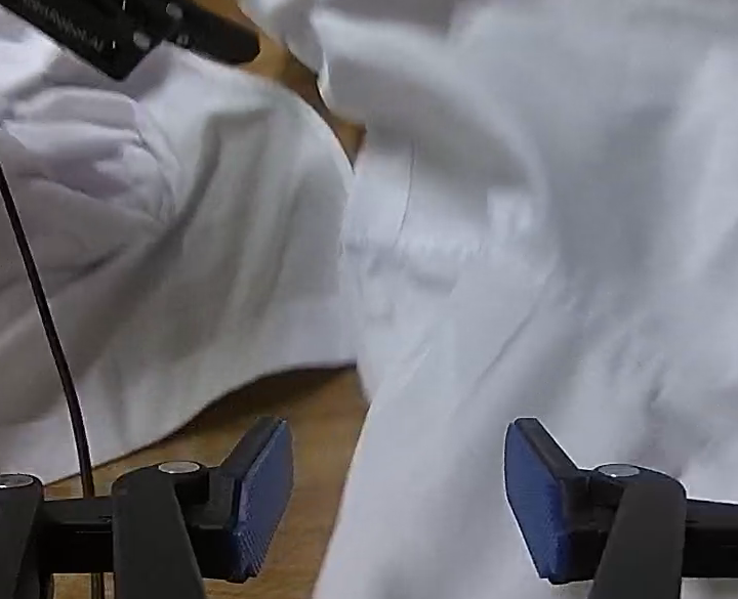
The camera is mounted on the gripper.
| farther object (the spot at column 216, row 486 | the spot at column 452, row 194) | the spot at column 452, row 194 |
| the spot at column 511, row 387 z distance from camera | 0.217 meters |
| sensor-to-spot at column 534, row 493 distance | 0.106 meters |
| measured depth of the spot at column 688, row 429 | 0.190 meters |
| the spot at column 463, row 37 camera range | 0.294 meters |
